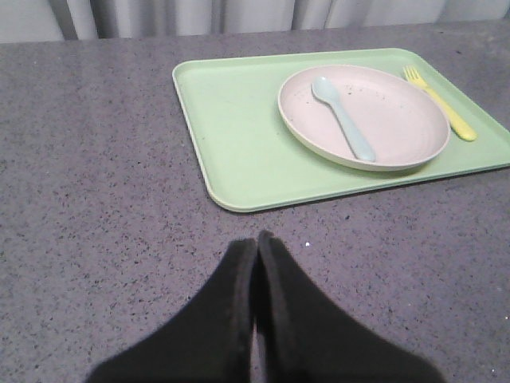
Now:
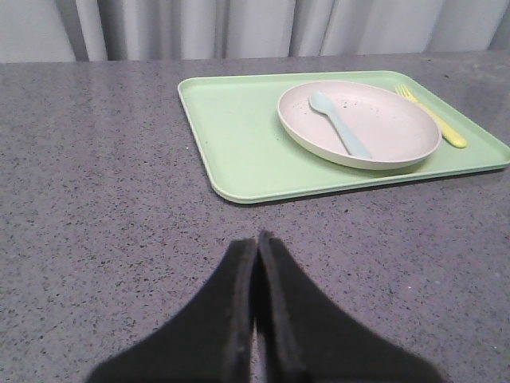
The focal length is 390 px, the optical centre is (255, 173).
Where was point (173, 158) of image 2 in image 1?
[168, 158]
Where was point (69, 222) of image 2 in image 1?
[61, 235]
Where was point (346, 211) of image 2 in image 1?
[347, 217]
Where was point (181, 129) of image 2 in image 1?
[176, 122]
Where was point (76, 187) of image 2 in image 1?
[67, 194]
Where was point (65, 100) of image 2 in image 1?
[54, 89]
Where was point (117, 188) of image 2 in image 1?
[110, 195]
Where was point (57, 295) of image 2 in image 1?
[51, 320]
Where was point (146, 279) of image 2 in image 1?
[141, 300]
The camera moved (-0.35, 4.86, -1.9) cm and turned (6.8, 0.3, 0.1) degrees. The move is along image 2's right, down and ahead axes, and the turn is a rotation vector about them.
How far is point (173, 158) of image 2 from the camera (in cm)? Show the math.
Match in image 1: (168, 158)
Lens distortion: small
Without the rotation = (168, 158) rotated by (-6.8, -0.3, -0.1) degrees = (166, 205)
Shift in y = 205 - 158 = 47 px
Pixels from centre = 205 - 173 = 32 px
Depth = (focal length * move down - pixels from centre * move ahead) / shift = (390 * 4.86 - 32 * (-1.9)) / 47 = (1895.4 - (-60.8)) / 47 = 1956.2 / 47 = 41.6 cm
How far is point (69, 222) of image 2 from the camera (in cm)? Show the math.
Match in image 1: (61, 235)
Lens distortion: small
Without the rotation = (61, 235) rotated by (-6.8, -0.3, -0.1) degrees = (53, 284)
Shift in y = 284 - 222 = 62 px
Pixels from centre = 284 - 173 = 111 px
Depth = (focal length * move down - pixels from centre * move ahead) / shift = (390 * 4.86 - 111 * (-1.9)) / 62 = (1895.4 - (-210.9)) / 62 = 2106.3 / 62 = 34.0 cm
